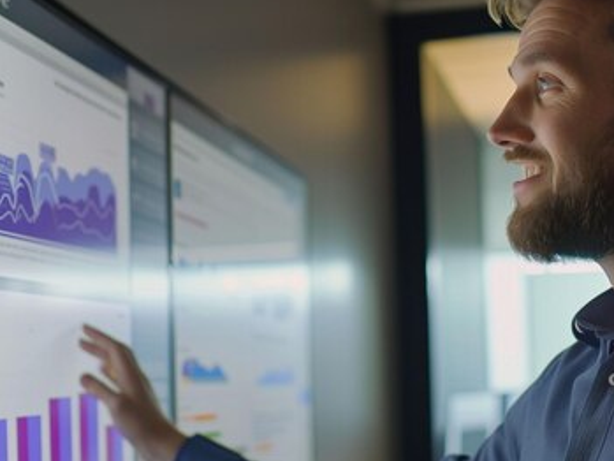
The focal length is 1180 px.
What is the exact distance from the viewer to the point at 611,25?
4.76 feet

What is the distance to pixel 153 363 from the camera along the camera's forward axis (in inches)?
70.0

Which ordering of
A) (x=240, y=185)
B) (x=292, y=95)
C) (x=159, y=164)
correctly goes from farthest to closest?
(x=292, y=95) > (x=240, y=185) > (x=159, y=164)

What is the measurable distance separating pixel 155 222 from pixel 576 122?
70 centimetres

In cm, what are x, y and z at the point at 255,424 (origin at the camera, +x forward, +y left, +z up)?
(224, 10, -37)

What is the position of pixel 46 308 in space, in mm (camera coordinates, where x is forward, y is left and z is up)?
(1475, 324, -97)

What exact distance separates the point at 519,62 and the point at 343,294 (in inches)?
63.4

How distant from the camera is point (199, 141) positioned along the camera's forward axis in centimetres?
203

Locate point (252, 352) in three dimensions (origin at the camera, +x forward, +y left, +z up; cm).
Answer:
(222, 10, -23)

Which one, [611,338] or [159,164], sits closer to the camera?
[611,338]

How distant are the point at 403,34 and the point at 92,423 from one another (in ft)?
8.04

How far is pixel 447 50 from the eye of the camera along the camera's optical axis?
3.82 meters

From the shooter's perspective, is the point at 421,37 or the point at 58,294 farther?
the point at 421,37

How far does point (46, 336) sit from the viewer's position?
4.84 ft

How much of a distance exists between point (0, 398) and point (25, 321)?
11cm

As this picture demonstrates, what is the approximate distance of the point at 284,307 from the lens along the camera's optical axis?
8.05 feet

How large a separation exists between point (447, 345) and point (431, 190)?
0.50 meters

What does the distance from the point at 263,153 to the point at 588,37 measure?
1025 mm

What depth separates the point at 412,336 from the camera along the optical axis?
12.1ft

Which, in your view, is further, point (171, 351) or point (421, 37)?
point (421, 37)

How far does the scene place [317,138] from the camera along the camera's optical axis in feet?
9.48

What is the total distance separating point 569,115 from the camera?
142 cm

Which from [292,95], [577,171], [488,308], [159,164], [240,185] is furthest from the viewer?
[488,308]
